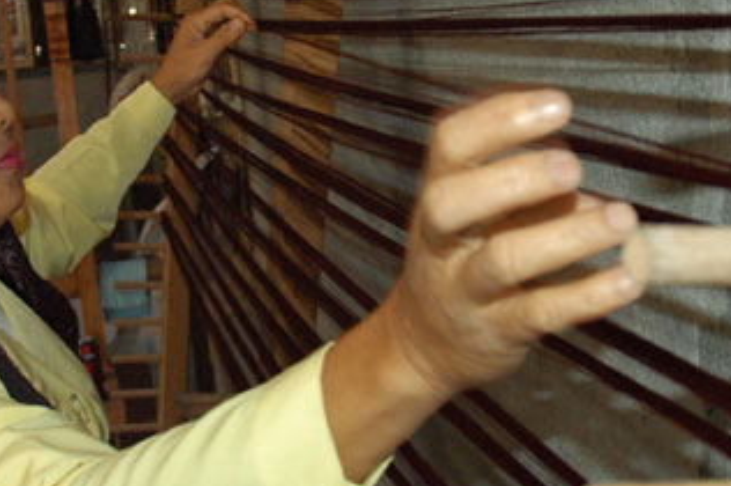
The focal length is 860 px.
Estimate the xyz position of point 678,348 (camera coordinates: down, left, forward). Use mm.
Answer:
(89, -263, 740)

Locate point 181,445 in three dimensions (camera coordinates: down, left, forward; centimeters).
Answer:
(13, 12, 56)

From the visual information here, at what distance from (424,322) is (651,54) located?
379 millimetres

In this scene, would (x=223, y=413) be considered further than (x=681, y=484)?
Yes

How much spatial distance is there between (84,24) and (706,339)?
21.6ft

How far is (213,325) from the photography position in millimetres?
1911

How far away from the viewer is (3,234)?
1.39 m

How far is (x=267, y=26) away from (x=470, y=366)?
0.91m

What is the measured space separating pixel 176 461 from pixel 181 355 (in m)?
1.72

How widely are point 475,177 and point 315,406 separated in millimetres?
209

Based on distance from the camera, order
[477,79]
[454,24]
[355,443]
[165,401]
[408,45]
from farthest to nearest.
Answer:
[165,401] → [408,45] → [477,79] → [454,24] → [355,443]

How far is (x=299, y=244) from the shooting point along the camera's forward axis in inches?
48.1

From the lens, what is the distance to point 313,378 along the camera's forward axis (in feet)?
1.72

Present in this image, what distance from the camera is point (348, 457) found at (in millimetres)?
519

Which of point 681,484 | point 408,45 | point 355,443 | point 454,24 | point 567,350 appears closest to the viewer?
point 681,484

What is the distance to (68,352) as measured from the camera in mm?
1356

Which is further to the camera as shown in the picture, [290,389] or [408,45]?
[408,45]

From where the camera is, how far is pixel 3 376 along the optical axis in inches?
37.0

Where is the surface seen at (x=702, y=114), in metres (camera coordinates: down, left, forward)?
(-0.10, -0.25, 0.66)

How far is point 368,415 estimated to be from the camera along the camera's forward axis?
0.50 metres

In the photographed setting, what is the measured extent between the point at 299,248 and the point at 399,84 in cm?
29

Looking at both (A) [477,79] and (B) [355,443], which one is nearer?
(B) [355,443]

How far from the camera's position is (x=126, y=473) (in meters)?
0.58
